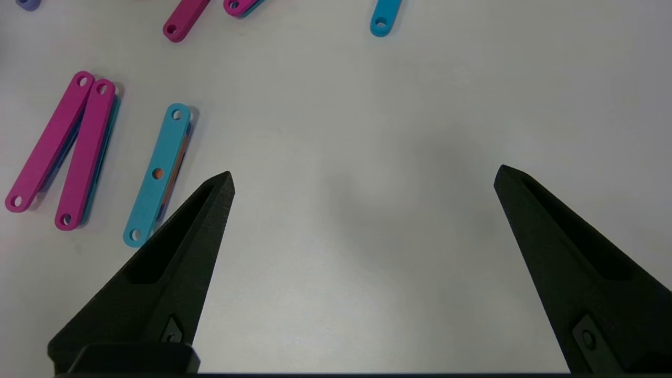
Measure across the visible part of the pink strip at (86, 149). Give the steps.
True size ≈ 12.8 cm
Opposite edges: (65, 230), (106, 80)
Apparent size = √((106 − 65)² + (230 − 80)²) = 156 px
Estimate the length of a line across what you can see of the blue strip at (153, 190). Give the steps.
True size ≈ 11.7 cm
Opposite edges: (134, 246), (183, 105)
Apparent size = √((183 − 134)² + (246 − 105)²) = 149 px
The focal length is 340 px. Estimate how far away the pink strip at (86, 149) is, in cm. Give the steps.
Depth = focal length × true size / apparent size = 340 × 12.8 / 156 = 27.9 cm
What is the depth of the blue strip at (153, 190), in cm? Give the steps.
Depth = focal length × true size / apparent size = 340 × 11.7 / 149 = 26.7 cm
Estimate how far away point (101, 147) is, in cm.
28.6
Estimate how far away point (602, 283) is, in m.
0.074
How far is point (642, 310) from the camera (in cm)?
6.8
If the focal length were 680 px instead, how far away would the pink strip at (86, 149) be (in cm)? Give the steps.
Depth = focal length × true size / apparent size = 680 × 12.8 / 156 = 55.8 cm
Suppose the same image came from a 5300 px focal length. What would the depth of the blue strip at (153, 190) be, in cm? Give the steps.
Depth = focal length × true size / apparent size = 5300 × 11.7 / 149 = 416.2 cm
